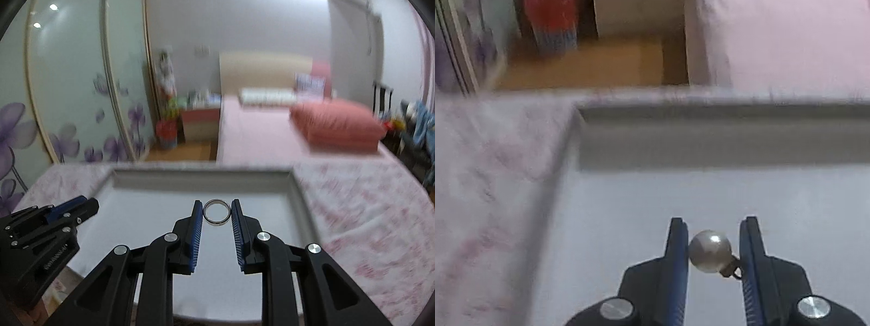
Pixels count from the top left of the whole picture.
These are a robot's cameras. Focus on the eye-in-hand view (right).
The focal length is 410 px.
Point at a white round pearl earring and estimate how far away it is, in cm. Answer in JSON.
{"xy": [711, 250], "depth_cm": 12.6}
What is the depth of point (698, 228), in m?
0.218
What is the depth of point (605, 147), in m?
0.246
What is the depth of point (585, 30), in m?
1.942
